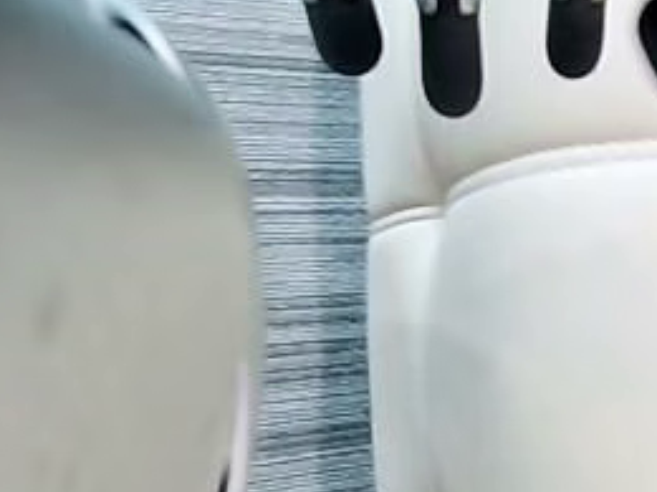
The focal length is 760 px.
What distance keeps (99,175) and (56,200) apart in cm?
1.8

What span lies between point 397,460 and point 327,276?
20.2cm

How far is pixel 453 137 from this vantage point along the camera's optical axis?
387mm

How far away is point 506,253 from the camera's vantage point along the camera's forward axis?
329 mm

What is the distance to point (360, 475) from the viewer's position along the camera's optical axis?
0.618m

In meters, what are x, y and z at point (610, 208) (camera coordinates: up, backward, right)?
(0.015, -0.284, 0.109)

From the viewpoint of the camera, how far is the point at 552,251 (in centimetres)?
30.1

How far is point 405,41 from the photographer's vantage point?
47.0cm

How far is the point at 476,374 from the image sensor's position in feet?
1.155

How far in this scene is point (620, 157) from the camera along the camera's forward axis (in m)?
0.285

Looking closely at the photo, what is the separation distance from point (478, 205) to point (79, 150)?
0.647 ft

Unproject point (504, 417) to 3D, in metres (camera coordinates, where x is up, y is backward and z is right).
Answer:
(-0.074, -0.325, 0.075)

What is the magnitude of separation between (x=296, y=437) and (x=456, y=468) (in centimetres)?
25.9

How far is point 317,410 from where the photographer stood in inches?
24.36

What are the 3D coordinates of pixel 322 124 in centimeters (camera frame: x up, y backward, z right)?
(10.0, -65.1, -0.3)

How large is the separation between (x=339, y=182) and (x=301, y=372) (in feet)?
0.506

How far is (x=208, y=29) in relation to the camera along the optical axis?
0.644 meters
